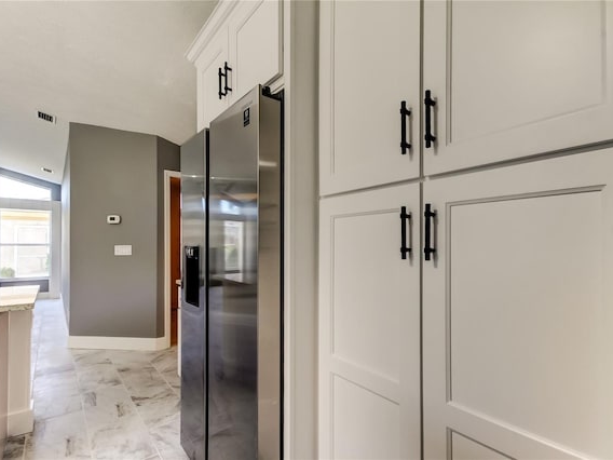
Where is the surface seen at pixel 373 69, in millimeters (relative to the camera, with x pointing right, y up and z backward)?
(203, 483, -1071)

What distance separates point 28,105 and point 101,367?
9.34ft

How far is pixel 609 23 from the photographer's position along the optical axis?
2.00 feet

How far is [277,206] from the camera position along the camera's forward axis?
1.26 metres

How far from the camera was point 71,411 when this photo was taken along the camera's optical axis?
256 centimetres

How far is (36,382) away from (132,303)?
1.18 m

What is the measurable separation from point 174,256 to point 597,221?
5.05 m

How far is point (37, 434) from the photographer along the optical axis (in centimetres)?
226

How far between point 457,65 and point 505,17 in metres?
0.13

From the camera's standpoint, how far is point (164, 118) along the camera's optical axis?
368 cm

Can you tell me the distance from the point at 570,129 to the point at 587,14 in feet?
0.66

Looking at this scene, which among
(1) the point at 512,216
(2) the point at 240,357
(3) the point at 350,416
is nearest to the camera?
(1) the point at 512,216

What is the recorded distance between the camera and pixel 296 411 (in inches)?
48.8

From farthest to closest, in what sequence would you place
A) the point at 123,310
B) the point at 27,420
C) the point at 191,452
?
the point at 123,310
the point at 27,420
the point at 191,452

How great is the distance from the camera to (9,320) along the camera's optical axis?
2.15 metres

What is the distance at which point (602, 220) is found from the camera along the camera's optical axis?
62cm

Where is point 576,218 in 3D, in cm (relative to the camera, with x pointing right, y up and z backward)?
(49, 2, -65)

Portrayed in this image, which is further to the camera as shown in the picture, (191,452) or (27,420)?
(27,420)

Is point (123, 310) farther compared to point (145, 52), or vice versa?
point (123, 310)

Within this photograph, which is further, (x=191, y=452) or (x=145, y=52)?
(x=145, y=52)

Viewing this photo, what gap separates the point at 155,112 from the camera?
3572 millimetres

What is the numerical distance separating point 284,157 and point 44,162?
669 centimetres

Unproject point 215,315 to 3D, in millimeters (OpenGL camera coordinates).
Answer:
(-396, -372, -1538)
